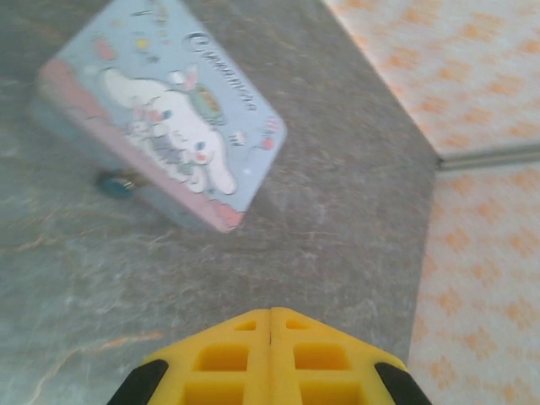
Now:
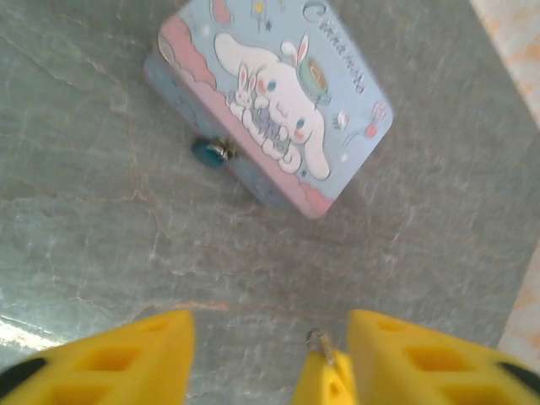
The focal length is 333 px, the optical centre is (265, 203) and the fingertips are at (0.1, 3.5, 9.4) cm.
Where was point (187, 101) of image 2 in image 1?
[83, 138]
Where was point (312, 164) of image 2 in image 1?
[219, 182]
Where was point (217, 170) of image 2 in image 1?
[127, 200]
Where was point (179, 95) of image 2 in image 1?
[73, 133]
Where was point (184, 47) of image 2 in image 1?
[70, 86]
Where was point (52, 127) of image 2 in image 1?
out of view
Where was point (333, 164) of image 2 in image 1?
[239, 178]
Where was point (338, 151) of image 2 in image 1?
[241, 166]
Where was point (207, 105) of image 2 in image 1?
[104, 140]
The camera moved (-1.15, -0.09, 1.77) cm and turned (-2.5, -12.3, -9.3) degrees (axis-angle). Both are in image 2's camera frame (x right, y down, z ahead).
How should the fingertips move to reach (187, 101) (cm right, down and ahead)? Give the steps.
Same point in image 1: (83, 138)
Lens distortion: small
Without the rotation = (83, 138) rotated by (2.5, 12.3, 9.3) degrees = (178, 108)
Shift in x = 178 − 187 = -9 px, too small to triangulate
Depth ≈ 23.1 cm
Right of the camera = (x − centre x) × depth / focal length = (187 − 265) × 23.1 / 333 = -5.4 cm
Down from the camera = (y − centre y) × depth / focal length = (101 − 203) × 23.1 / 333 = -7.1 cm
From the fingertips = (right, down, depth) − fingertips = (-5.4, -7.1, 23.1) − (0.1, 3.5, 9.4) = (-5.5, -10.6, 13.7) cm
Between the fingers? no
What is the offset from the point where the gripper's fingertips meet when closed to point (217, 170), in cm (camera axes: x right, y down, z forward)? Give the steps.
Same point in image 1: (127, 200)
Lens distortion: small
Without the rotation = (127, 200) rotated by (2.5, 12.3, 9.3) degrees = (208, 171)
Shift in x = 208 − 217 = -9 px, too small to triangulate
Depth ≈ 29.8 cm
Right of the camera = (x − centre x) × depth / focal length = (217 − 265) × 29.8 / 333 = -4.3 cm
Down from the camera = (y − centre y) × depth / focal length = (170 − 203) × 29.8 / 333 = -3.0 cm
From the fingertips = (right, down, depth) − fingertips = (-4.3, -3.0, 29.8) − (0.1, 3.5, 9.4) = (-4.4, -6.5, 20.4) cm
Between the fingers? no
